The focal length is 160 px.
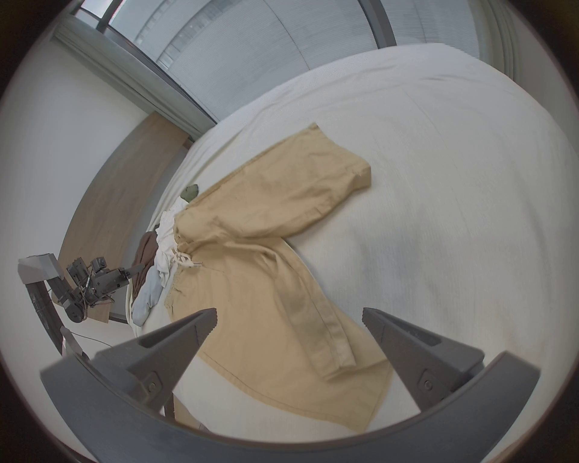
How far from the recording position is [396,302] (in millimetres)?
119

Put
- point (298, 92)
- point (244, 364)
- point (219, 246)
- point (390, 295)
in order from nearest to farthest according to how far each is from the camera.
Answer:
1. point (390, 295)
2. point (244, 364)
3. point (219, 246)
4. point (298, 92)

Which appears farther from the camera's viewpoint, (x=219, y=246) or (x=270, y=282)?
(x=219, y=246)

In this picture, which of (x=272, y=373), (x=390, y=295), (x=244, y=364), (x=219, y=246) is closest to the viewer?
(x=390, y=295)

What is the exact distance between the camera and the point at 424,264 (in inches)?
4.64

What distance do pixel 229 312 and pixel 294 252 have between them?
0.486ft

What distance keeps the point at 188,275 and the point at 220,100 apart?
1308 mm

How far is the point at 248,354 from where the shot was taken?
173 mm

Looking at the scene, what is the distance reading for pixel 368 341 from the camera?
112 millimetres

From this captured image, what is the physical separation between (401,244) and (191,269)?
15.35 inches

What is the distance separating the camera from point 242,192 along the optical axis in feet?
1.068

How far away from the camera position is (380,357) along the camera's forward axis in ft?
0.329

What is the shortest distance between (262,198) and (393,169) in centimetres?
21.9

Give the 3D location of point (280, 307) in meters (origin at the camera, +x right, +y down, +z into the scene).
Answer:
(-0.011, 0.094, 0.183)

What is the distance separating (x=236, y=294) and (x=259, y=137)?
1.431 feet

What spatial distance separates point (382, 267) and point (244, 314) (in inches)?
7.55

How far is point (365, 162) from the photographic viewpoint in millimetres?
180

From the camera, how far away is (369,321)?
0.078 meters

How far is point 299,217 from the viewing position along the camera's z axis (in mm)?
196

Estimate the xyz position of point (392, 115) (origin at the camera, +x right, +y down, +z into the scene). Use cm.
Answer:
(19.5, -21.9, 21.4)

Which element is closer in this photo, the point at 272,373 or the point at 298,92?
the point at 272,373

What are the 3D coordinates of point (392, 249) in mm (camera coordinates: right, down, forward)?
(105, 18, 140)

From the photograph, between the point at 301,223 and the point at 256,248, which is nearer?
the point at 301,223
